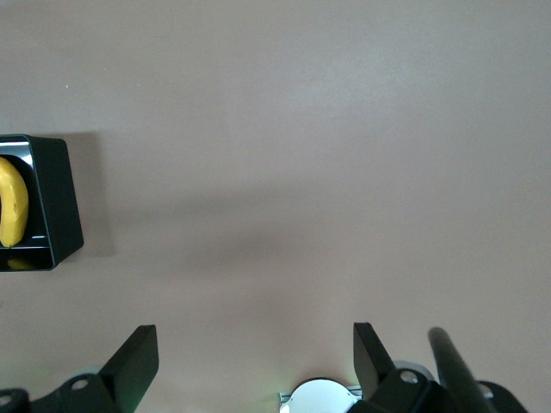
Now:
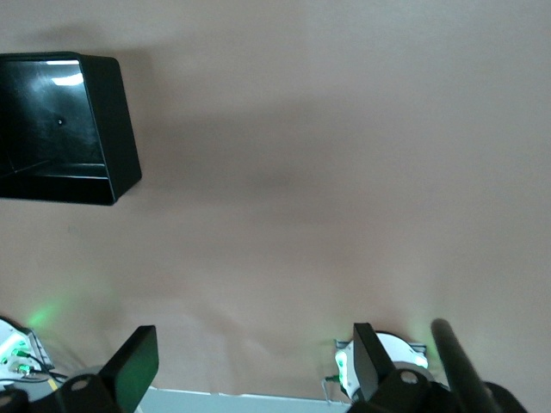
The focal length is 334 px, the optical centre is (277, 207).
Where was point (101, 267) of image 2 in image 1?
[34, 343]
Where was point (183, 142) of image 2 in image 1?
[124, 210]
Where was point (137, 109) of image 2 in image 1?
[81, 183]
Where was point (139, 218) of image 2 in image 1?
[80, 285]
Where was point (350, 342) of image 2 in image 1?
[293, 393]
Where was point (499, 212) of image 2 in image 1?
[398, 253]
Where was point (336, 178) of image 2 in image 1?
[262, 234]
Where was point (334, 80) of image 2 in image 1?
[252, 153]
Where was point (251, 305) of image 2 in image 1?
[194, 366]
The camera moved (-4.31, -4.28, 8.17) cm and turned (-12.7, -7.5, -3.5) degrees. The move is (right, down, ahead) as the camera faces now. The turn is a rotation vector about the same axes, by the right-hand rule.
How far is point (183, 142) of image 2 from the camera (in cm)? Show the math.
Match in image 1: (124, 210)
Lens distortion: small
Corrected for the turn = (124, 210) rotated by (12.7, 7.5, 3.5) degrees = (174, 129)
Shift in y = 129 - 142 = -13 px
Pixels from centre = 129 - 207 = -78 px
Depth = (focal length * move down - pixels from centre * move ahead) / shift = (334 * (-4.28) - (-78) * 8.17) / (-13) = (-1429.52 - (-637.26)) / (-13) = -792.26 / (-13) = 60.9 cm
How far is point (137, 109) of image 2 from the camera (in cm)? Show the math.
Match in image 1: (81, 183)
Lens distortion: small
Corrected for the turn = (81, 183) rotated by (12.7, 7.5, 3.5) degrees = (133, 100)
Shift in y = 100 - 109 = -9 px, too small to triangulate
Depth by eye: about 59.2 cm
